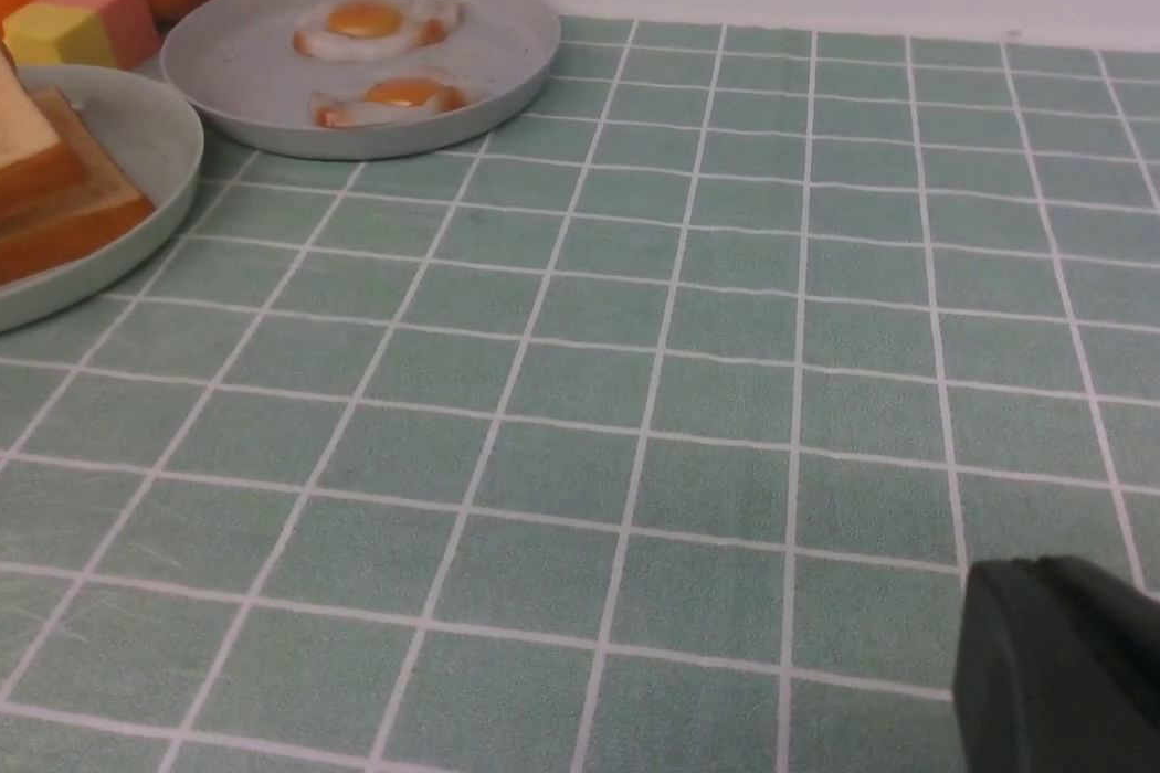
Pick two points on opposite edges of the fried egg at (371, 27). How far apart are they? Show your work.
Actual size ≈ 8.2 cm
Edges: (296, 27), (457, 27)
Size in the image = 457 − 296 = 161 px
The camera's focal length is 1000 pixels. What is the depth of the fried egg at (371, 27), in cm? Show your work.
Distance from the camera = focal length × actual size ÷ size in the image = 1000 × 8.2 ÷ 161 = 50.9 cm
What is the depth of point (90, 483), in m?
0.307
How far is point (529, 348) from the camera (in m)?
0.354
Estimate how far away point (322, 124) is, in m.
0.449
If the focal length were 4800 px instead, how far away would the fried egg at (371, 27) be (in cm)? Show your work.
Distance from the camera = focal length × actual size ÷ size in the image = 4800 × 8.2 ÷ 161 = 244.5 cm
